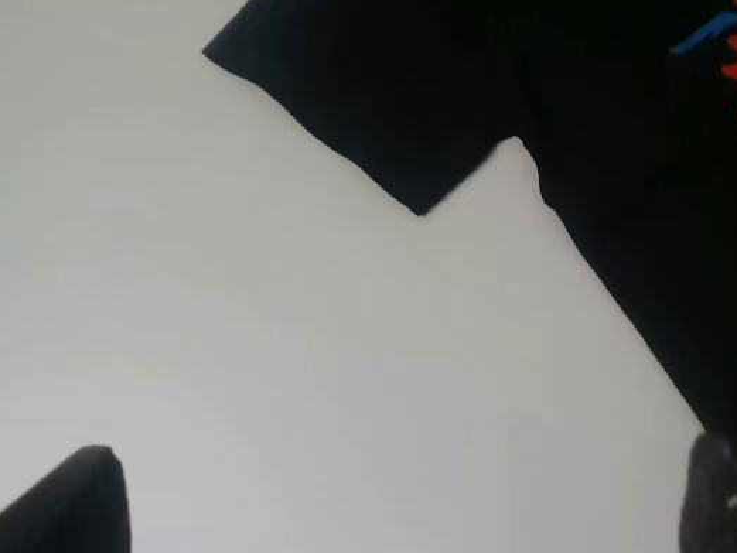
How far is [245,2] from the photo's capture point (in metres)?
0.535

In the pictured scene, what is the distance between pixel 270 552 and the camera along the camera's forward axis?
423mm

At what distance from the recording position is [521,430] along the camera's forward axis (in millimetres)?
423

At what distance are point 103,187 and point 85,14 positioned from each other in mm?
126

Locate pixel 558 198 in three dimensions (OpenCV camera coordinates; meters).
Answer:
(0.101, -0.041, 0.455)

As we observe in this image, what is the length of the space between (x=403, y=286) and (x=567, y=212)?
9.5cm

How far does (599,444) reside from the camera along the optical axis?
1.364 feet

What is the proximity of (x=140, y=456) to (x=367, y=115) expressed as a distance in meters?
0.224

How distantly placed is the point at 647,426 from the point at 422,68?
23.2 centimetres

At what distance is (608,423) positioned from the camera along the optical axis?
0.418 m

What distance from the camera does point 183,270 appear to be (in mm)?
478

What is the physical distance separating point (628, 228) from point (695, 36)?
12.1 cm

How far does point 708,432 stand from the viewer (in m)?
0.409

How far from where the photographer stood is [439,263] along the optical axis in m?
0.458

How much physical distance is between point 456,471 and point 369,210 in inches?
5.86

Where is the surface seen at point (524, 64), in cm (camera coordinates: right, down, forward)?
(8.8, -12.0, 48.6)

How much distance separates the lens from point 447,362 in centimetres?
44.0

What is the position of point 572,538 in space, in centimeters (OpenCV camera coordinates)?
(9.5, 12.2, 40.5)
